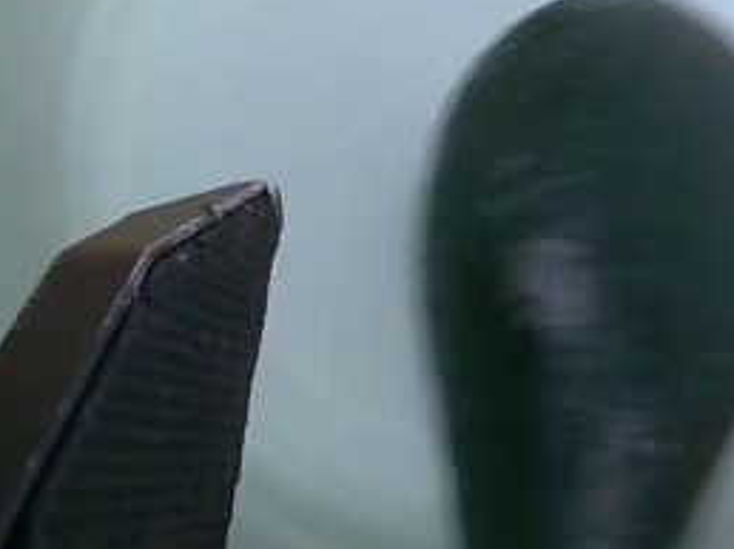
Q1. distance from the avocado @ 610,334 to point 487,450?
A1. Approx. 2.1 centimeters.

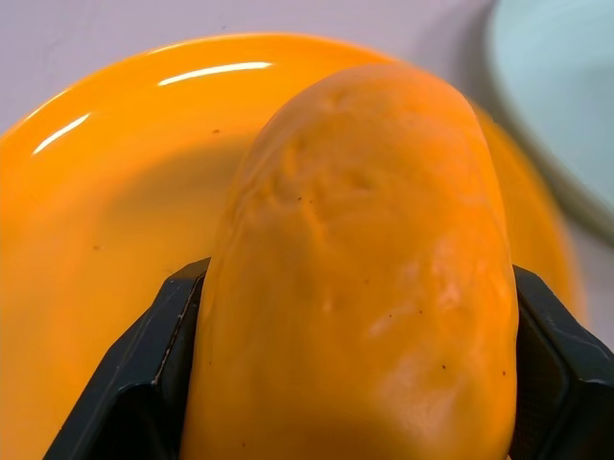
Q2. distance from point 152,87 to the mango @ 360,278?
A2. Approx. 15.3 centimeters.

